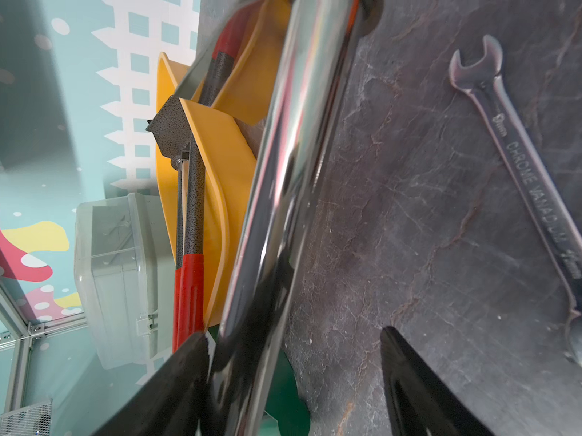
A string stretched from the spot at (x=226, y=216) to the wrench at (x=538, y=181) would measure eighteen centimetres.
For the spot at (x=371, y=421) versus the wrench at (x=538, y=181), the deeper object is the spot at (x=371, y=421).
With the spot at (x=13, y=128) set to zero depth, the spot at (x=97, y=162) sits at ten centimetres.
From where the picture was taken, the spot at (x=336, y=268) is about twenty centimetres away.
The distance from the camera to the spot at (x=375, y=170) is sixteen centimetres.
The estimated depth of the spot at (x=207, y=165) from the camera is twenty-two centimetres.
